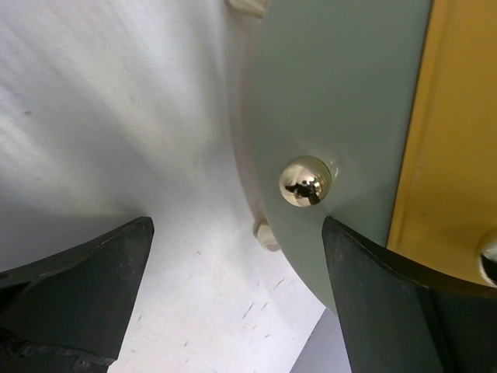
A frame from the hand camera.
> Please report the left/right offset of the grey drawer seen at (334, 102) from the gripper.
Roughly 3.8 cm right for the grey drawer.
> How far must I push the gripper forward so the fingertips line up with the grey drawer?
About 1.5 cm.
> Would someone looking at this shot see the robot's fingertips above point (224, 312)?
Yes.
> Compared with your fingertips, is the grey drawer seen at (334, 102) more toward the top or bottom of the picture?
The grey drawer seen at (334, 102) is closer to the top edge than the fingertips.
